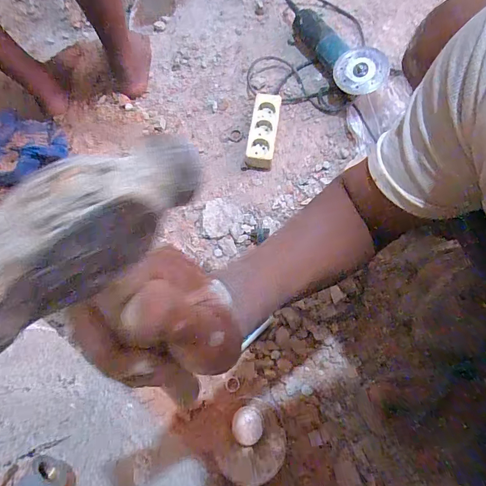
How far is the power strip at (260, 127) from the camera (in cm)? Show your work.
Endpoints: (269, 94), (256, 169)
Physical span ≈ 16.1 cm
Apparent span = √((269 - 256)² + (169 - 94)²) = 76 px
Focal length ≈ 360 px
Distance from the camera = focal length · physical span / apparent span = 360 · 16.1 / 76 = 76.3 cm
